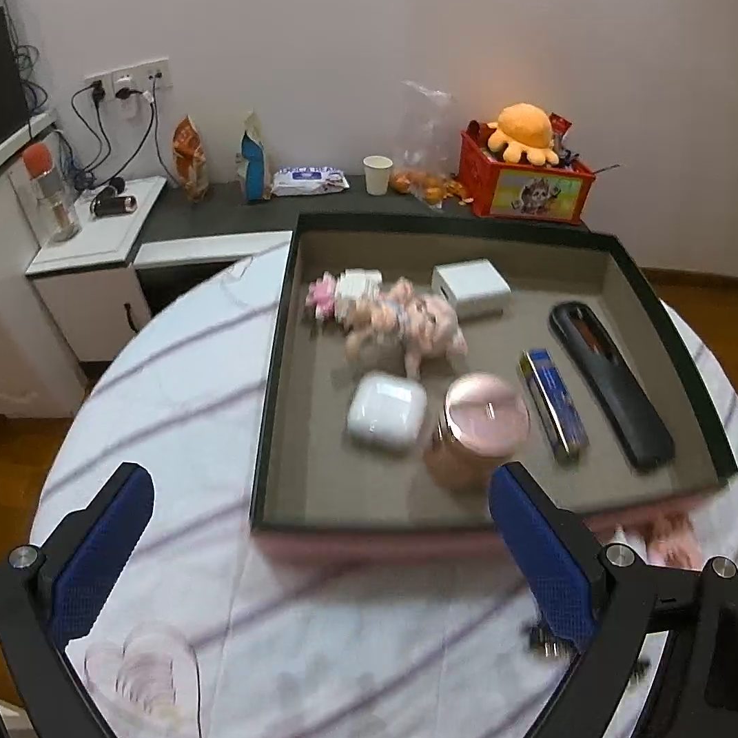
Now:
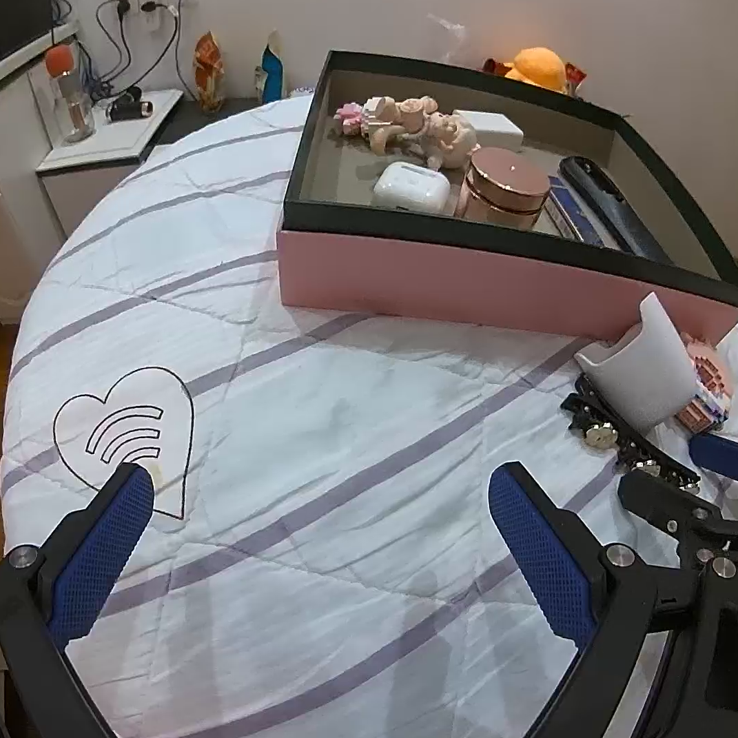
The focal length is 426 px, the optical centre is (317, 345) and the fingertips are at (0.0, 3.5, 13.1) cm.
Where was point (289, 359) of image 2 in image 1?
[273, 621]
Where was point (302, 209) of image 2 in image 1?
[270, 525]
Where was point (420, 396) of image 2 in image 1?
[387, 644]
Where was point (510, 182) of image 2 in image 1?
[481, 447]
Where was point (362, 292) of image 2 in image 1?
[335, 557]
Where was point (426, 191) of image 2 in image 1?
[401, 414]
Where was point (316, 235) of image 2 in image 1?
[286, 534]
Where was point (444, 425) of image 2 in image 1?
[407, 667]
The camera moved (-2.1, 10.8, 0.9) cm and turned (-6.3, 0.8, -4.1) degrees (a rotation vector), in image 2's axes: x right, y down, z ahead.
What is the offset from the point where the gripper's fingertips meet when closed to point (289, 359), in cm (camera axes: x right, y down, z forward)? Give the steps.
Match in image 1: (273, 621)
Lens distortion: too large to triangulate
Estimated depth ≈ 18.4 cm
Right of the camera = (x − centre x) × depth / focal length = (289 − 317) × 18.4 / 426 = -1.2 cm
Down from the camera = (y − centre y) × depth / focal length = (359 − 345) × 18.4 / 426 = 0.6 cm
Offset = (right, down, depth) − fingertips = (-1.2, 0.6, 18.4) − (0.0, 3.5, 13.1) = (-1.2, -2.9, 5.3) cm
Between the fingers? no
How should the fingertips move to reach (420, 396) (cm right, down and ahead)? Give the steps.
Match in image 1: (387, 644)
Lens distortion: too large to triangulate
Estimated depth ≈ 17.6 cm
Right of the camera ≈ 4.4 cm
Down from the camera ≈ 2.2 cm
Offset = (right, down, depth) − fingertips = (4.4, 2.2, 17.6) − (0.0, 3.5, 13.1) = (4.4, -1.3, 4.5) cm
Between the fingers? no
